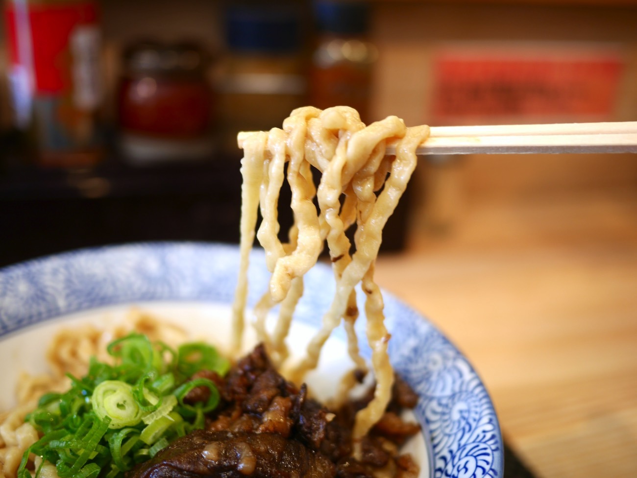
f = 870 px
is the glass jar with lid seen at (x=165, y=102) thinner than 3 centimetres across
Answer yes or no. No.
The red sign on wall length? Answer in a sentence. The physical length of the red sign on wall comes to roughly 16.9 centimetres.
Quick one: the red sign on wall or the glass jar with lid seen at (x=165, y=102), which is farther out from the camera? Answer in a sentence. Measured from the camera, the farther of the glass jar with lid seen at (x=165, y=102) and the red sign on wall is the red sign on wall.
Using depth, how far is the red sign on wall seen at (x=524, y=85) from the glass jar with lid seen at (x=165, y=102)? Answer in a sentence. The glass jar with lid seen at (x=165, y=102) lies at a distance from the red sign on wall seen at (x=524, y=85) of about 33.8 centimetres.
